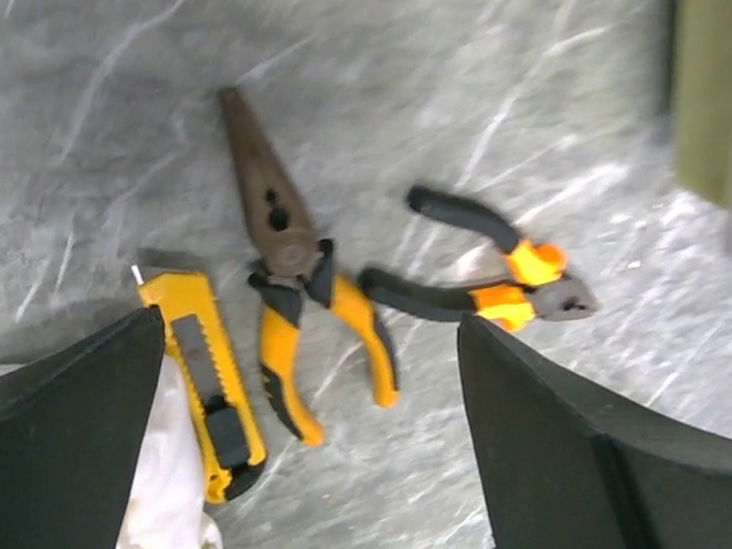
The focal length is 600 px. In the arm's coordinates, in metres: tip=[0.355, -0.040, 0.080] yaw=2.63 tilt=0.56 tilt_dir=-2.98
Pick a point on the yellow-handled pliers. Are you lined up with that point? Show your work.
Yellow-handled pliers: at (302, 284)
Where the gripper would land: (228, 211)
Error right in the image: about 0.023 m
Error up in the image: about -0.032 m
Image right, in the arm's axes = (cos(yaw), sin(yaw)) = (cos(2.63), sin(2.63)) = (-0.872, 0.490)
Image up, in the arm's axes = (-sin(yaw), cos(yaw)) = (-0.490, -0.872)
Move = error right * image right + error up * image up = 0.023 * (-0.872, 0.490) + (-0.032) * (-0.490, -0.872) = (-0.004, 0.039) m
Goal = tip + move = (0.355, -0.040) + (-0.004, 0.039) = (0.351, -0.001) m
Length of the move = sqrt((-0.004)^2 + 0.039^2) = 0.039 m
Lined up (within 0.02 m)? 0.039 >= 0.02, so no
